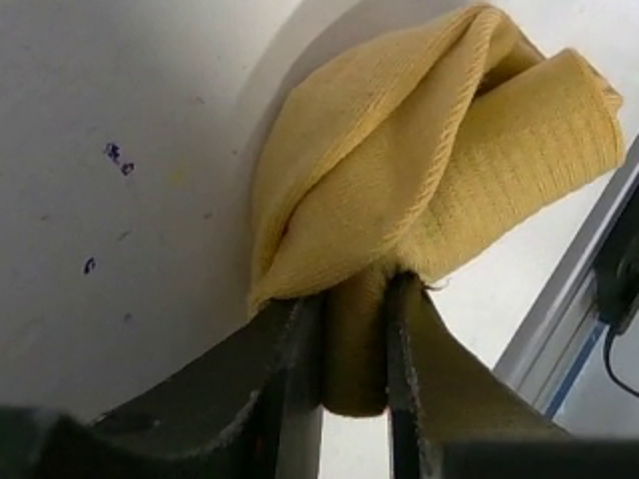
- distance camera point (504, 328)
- 26.2 cm
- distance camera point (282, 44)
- 12.6 cm
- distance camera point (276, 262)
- 12.7 cm
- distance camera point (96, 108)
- 10.5 cm
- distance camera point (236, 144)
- 12.8 cm
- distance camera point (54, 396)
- 12.0 cm
